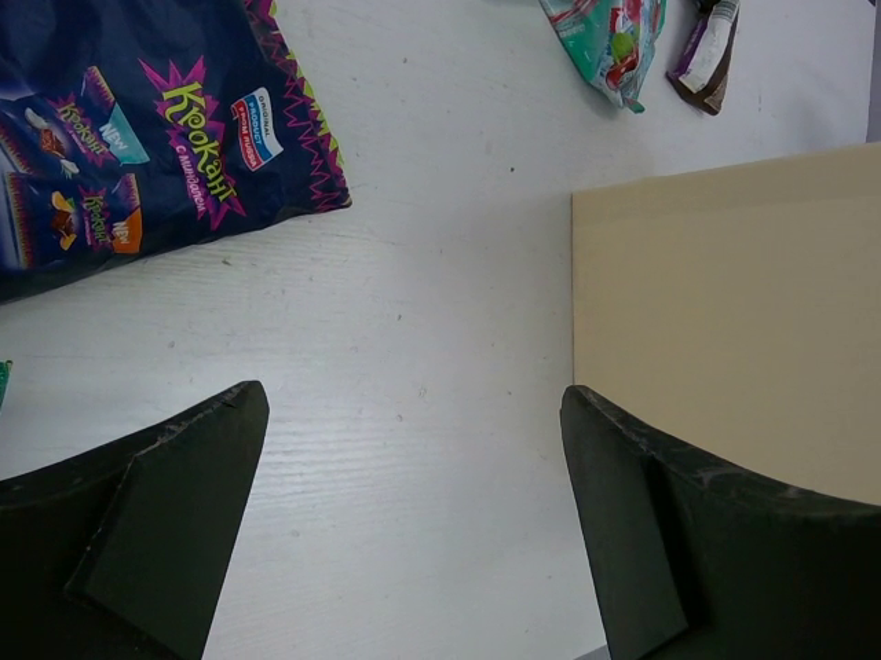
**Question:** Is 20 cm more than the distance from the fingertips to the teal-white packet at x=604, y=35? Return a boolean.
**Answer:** False

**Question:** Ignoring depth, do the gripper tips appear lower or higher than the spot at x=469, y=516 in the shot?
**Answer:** In the shot, the gripper tips appear higher than the spot at x=469, y=516.

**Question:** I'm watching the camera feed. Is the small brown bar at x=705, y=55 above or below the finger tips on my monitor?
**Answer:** The small brown bar at x=705, y=55 appears above the finger tips in the picture.

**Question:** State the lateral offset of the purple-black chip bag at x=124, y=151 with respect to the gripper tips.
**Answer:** Just about 9.8 cm left.

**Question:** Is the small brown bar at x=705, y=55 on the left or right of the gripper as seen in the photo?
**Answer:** Right, judging by the image.

